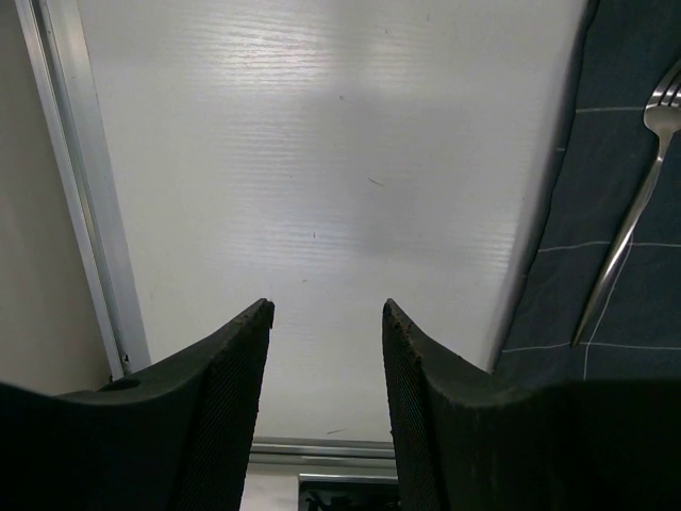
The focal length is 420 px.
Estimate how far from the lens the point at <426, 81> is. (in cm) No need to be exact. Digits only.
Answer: 25
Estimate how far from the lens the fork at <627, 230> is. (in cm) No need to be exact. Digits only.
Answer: 28
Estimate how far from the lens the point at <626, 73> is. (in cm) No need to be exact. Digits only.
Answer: 24
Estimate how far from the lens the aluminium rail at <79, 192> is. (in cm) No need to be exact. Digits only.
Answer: 28
